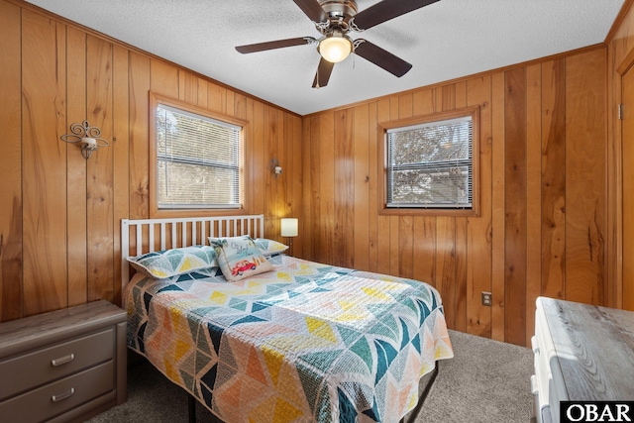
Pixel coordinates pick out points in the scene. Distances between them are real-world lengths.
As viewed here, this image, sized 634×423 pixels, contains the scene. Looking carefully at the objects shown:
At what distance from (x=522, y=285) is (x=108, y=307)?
11.4 ft

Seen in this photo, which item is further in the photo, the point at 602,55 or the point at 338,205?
the point at 338,205

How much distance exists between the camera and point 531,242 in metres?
2.58

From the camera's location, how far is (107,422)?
1.72 meters

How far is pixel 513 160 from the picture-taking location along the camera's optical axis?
104 inches

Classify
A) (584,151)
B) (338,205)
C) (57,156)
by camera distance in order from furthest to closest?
(338,205), (584,151), (57,156)

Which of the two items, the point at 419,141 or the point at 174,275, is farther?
the point at 419,141

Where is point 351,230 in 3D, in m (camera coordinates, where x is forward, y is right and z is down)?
(3.70, 0.45, 0.25)

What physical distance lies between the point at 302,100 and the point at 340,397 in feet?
10.8

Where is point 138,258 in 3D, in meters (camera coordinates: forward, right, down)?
(2.23, -1.43, 0.37)

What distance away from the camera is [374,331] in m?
1.43

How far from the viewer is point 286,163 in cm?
392

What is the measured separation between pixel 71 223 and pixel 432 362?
9.06ft

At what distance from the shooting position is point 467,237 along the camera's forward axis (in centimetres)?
289

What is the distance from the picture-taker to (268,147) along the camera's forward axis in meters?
3.65

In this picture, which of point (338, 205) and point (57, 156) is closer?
point (57, 156)

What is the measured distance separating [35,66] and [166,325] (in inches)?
77.3

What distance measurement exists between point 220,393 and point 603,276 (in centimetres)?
303

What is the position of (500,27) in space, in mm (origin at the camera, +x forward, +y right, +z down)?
(2084, 1372, -1376)

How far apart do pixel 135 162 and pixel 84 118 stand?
1.48 feet

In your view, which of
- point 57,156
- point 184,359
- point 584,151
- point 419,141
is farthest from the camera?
point 419,141

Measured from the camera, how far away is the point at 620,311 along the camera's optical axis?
119 centimetres

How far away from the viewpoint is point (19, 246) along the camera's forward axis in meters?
1.83
